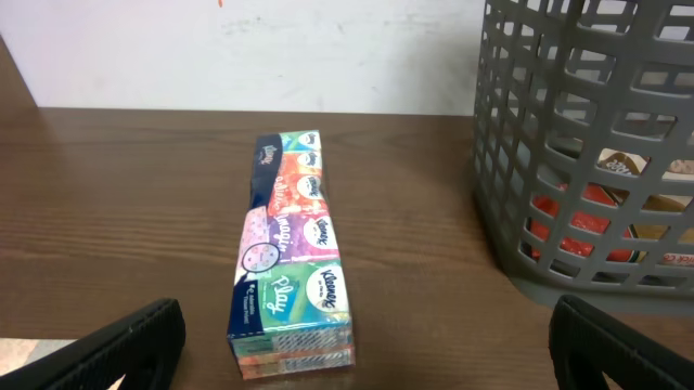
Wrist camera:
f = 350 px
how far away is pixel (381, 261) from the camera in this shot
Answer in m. 0.321
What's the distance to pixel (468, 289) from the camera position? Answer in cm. 29.5
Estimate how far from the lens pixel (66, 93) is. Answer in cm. 60.2
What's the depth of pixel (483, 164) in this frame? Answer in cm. 35.4
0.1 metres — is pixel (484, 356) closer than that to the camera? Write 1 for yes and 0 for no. 0
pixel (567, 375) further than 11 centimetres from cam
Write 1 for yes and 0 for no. 0
